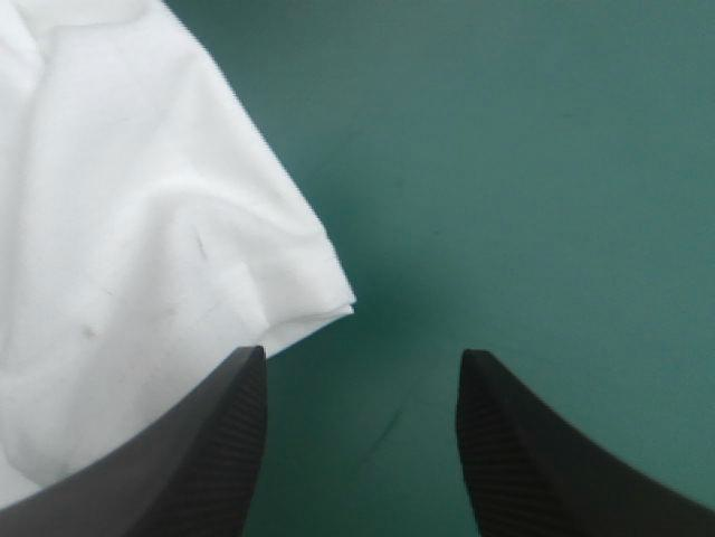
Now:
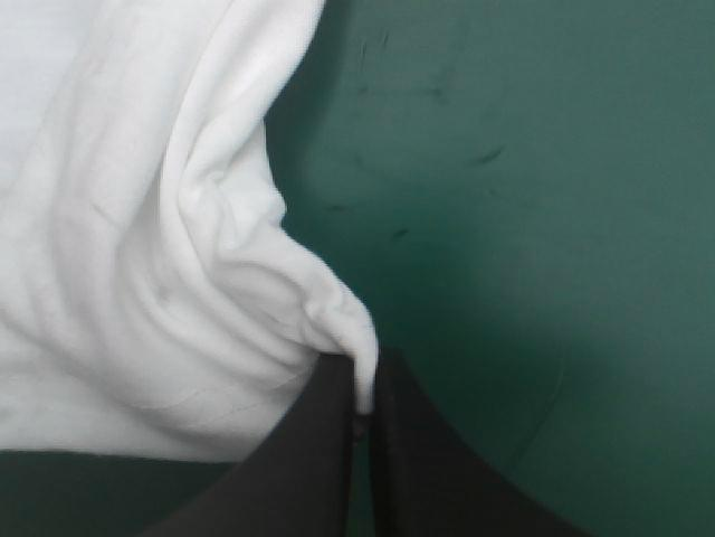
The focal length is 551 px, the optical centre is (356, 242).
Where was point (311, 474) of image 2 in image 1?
on the gripper
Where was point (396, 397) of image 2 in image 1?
on the gripper
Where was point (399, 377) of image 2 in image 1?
on the gripper
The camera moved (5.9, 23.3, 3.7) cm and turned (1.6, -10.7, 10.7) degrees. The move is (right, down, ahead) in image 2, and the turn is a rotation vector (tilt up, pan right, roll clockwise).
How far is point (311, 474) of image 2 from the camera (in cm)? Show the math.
In image 1: it moves with the camera, so can't triangulate
Estimated depth ≈ 7.2 cm
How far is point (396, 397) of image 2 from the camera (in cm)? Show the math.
In image 1: it moves with the camera, so can't triangulate
Estimated depth ≈ 9.5 cm
